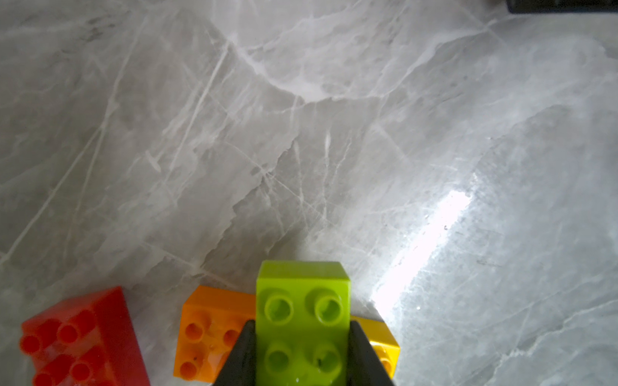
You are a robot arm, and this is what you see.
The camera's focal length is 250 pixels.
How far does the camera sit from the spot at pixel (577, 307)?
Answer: The camera is 14.0 cm from the spot at pixel (577, 307).
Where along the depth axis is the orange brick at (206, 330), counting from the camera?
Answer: Looks like 10.8 cm.
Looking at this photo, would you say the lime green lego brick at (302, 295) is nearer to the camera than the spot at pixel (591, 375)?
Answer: Yes.
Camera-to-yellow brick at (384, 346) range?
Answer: Roughly 11.4 cm.
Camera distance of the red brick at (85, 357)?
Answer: Roughly 10.5 cm from the viewpoint.
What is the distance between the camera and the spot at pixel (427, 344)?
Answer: It's about 13.6 cm away.
